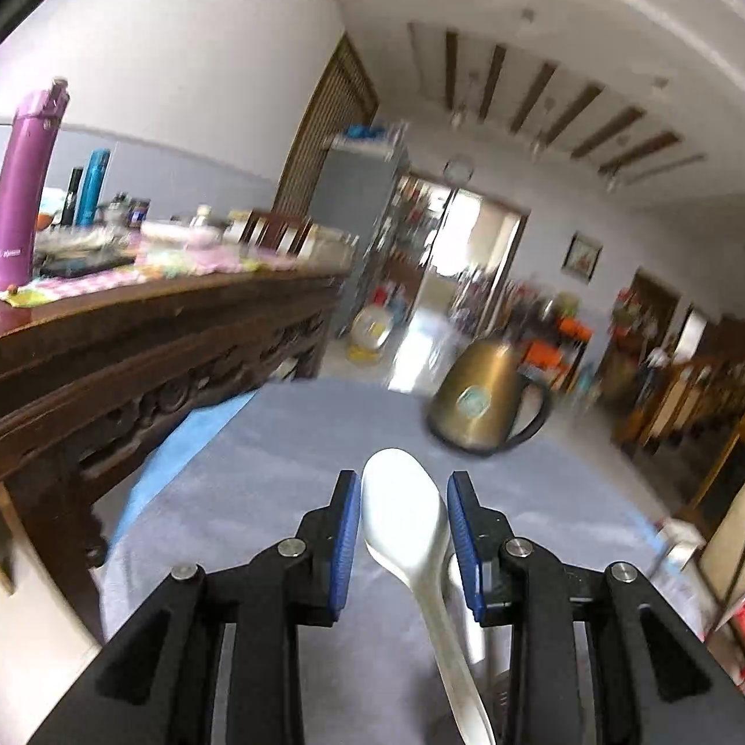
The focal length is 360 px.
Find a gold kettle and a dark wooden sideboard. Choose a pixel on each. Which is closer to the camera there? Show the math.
Gold kettle: at (472, 412), depth ≈ 60.0 cm
Dark wooden sideboard: at (125, 370), depth ≈ 27.8 cm
Comparison: 27.8 < 60.0
Closer: dark wooden sideboard
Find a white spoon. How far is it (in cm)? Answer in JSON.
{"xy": [405, 522], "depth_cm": 11.1}
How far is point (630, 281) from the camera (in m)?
4.044
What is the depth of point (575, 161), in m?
3.263
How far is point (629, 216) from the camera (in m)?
3.709
